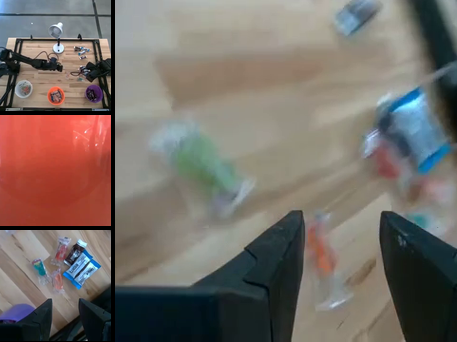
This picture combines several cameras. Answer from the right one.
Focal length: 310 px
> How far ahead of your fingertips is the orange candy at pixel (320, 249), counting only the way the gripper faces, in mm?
About 123 mm, forward only.
